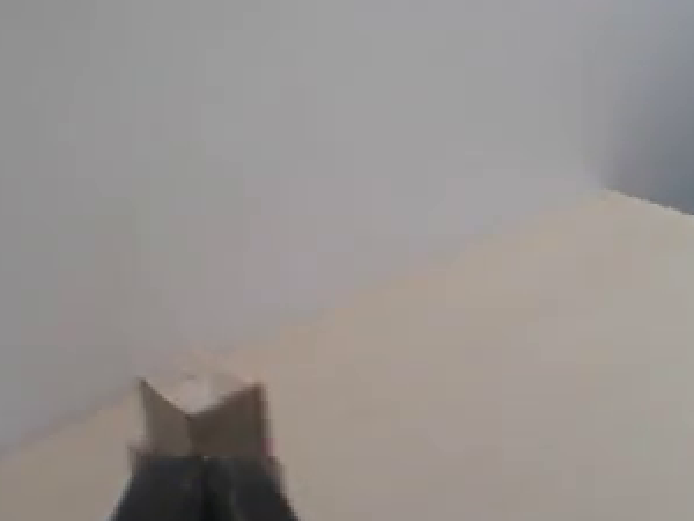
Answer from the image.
In terms of distance to the camera, between the small cube at column 202, row 415 and the spot at pixel column 574, row 392 the larger belongs to the spot at pixel column 574, row 392.
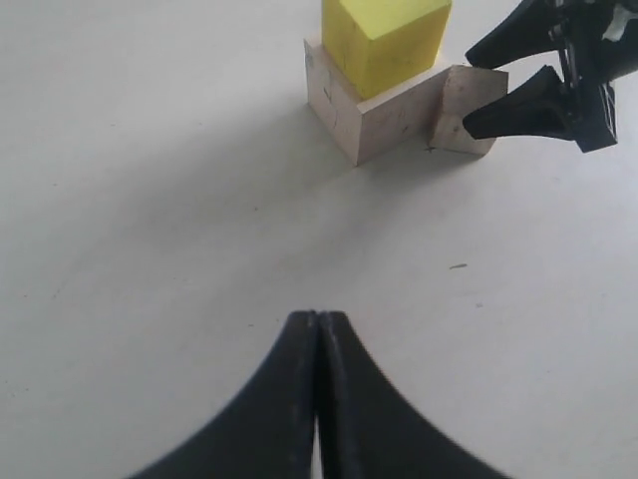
In terms of distance to the camera, between the spot at pixel column 155, row 68 and the spot at pixel column 447, row 68 the larger belongs to the spot at pixel column 155, row 68.
